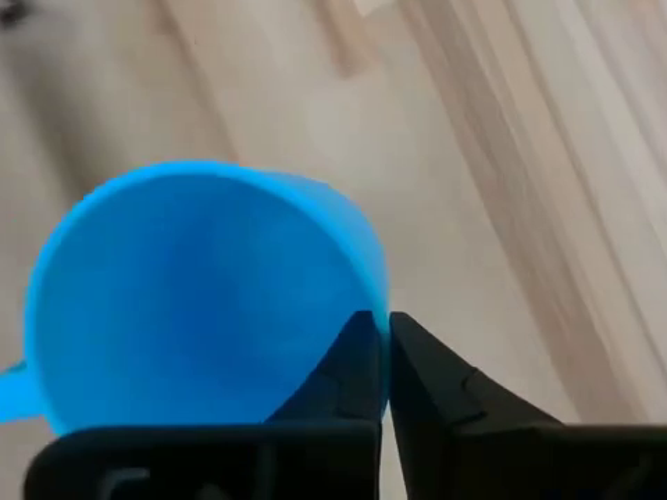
farther from viewpoint the surface at column 61, row 247 vs the surface at column 324, row 270: surface at column 324, row 270
the handle seen at column 2, row 396 camera distance (cm): 12
the surface at column 656, row 400 camera depth (cm): 24
the surface at column 359, row 399 or the surface at column 15, row 72 nearer camera: surface at column 359, row 399
the surface at column 15, row 72 to the handle seen at column 2, row 396 straight line (cm): 18
